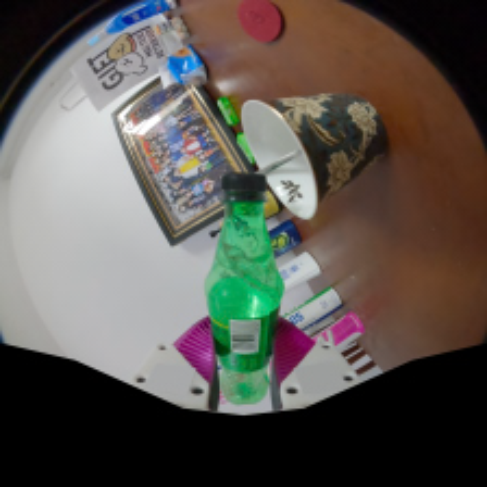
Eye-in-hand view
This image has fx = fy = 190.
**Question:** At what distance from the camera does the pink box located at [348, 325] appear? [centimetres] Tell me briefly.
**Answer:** I'd estimate 34.1 centimeters.

